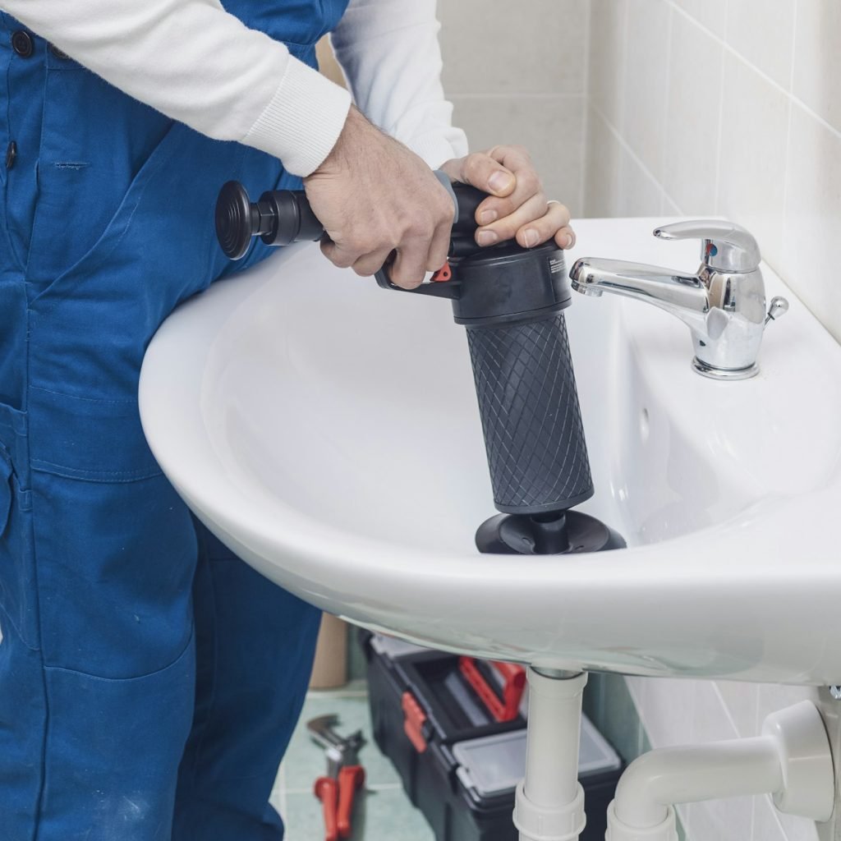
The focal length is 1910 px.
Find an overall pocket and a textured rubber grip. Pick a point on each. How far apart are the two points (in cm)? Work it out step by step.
Overall pocket: pixel (88, 169), depth ≈ 136.0 cm
Textured rubber grip: pixel (530, 415), depth ≈ 132.1 cm
Gap across the image ≈ 35.8 cm
Depth gap = 136.0 - 132.1 = 3.9 cm
Distance = √(gap across the image² + depth gap²) = √(35.8² + 3.9²) = 36.0 cm
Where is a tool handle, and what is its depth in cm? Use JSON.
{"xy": [304, 222], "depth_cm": 129.2}
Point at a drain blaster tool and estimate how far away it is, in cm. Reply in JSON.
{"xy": [498, 356], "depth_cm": 132.3}
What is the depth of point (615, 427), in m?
1.48
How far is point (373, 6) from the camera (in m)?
1.62
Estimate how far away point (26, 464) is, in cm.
142.7
